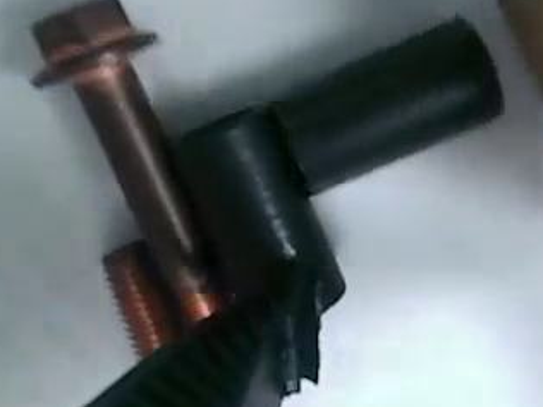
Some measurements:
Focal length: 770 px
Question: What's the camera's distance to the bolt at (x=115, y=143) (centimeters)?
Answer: The bolt at (x=115, y=143) sits about 11.5 cm away.

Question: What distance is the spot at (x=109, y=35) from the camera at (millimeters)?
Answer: Roughly 107 mm.

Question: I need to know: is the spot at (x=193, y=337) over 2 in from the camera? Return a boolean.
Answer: True

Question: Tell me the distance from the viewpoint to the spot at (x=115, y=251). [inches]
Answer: Close to 4.8 in.

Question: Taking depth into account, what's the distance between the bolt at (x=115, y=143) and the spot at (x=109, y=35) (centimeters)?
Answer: approx 1.6 cm

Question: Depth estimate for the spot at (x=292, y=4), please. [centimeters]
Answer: Roughly 12.2 cm.

